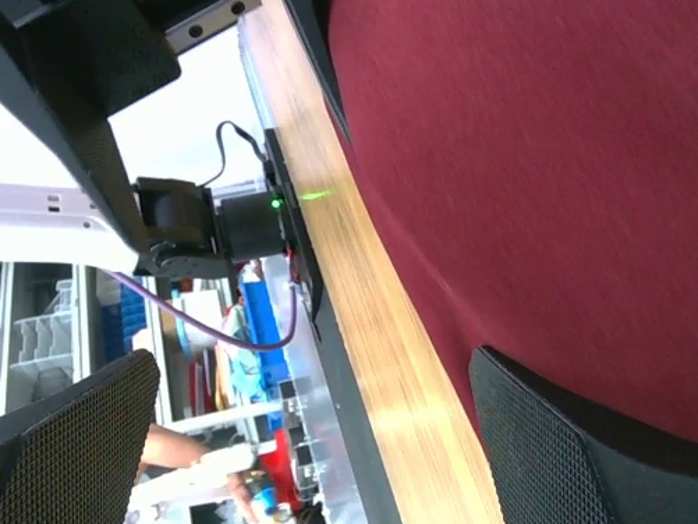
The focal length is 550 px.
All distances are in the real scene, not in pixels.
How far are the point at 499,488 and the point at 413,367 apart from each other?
0.11m

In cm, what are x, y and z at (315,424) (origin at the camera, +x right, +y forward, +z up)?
(-4.2, 67.6, -20.2)

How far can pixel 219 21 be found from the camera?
23.1 centimetres

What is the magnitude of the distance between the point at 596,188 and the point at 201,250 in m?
0.43

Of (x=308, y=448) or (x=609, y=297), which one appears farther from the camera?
(x=308, y=448)

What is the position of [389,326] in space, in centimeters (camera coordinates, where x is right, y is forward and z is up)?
(1.9, 26.3, -3.1)

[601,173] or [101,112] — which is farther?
[101,112]

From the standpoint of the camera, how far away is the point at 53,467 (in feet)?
0.30

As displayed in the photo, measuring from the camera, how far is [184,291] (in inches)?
89.73

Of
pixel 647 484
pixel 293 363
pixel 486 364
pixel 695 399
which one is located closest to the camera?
pixel 647 484

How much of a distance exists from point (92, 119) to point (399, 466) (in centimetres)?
23.3

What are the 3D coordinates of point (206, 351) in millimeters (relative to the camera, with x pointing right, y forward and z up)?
(-597, 2280, -378)

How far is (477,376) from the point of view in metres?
0.15

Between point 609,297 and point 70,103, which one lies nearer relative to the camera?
point 609,297

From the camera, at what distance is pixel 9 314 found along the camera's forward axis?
2.21 m

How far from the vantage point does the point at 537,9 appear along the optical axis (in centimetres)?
10.3

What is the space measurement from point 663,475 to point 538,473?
41 millimetres

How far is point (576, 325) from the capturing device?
11.2 cm

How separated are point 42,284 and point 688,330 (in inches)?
108.56

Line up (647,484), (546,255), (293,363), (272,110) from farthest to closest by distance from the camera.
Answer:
(293,363), (272,110), (546,255), (647,484)

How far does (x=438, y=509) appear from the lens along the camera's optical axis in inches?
9.58

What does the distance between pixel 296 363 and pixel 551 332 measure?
652 mm

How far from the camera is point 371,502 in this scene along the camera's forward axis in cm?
41.3
